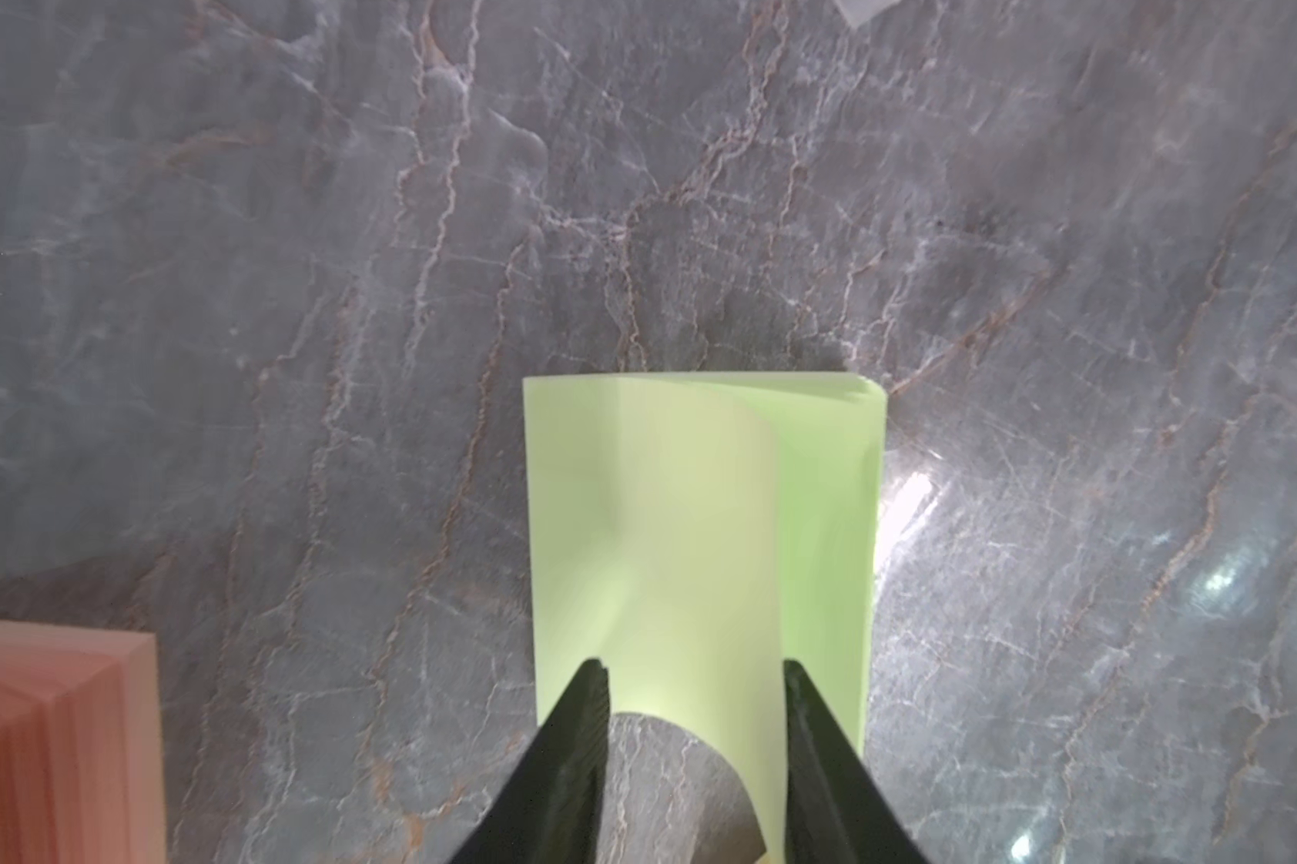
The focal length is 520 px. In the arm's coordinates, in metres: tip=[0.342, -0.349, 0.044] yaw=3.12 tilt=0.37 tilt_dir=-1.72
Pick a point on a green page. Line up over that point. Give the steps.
Green page: at (668, 541)
Where the gripper would land: (677, 606)
Gap right in the picture: about -0.001 m
Gap up in the picture: about 0.016 m
Picture right, in the arm's axes = (cos(yaw), sin(yaw)) = (cos(3.12), sin(3.12)) = (-1.000, 0.022)
Picture up, in the arm's axes = (-sin(yaw), cos(yaw)) = (-0.022, -1.000)
Move = gap right * picture right + gap up * picture up = -0.001 * (-1.000, 0.022) + 0.016 * (-0.022, -1.000) = (0.001, -0.016) m
Target = tip + move = (0.342, -0.349) + (0.001, -0.016) = (0.343, -0.365) m
Distance to move = sqrt(0.001^2 + (-0.016)^2) = 0.016 m
Lined up before the move (within 0.02 m)? 0.016 < 0.02, so yes
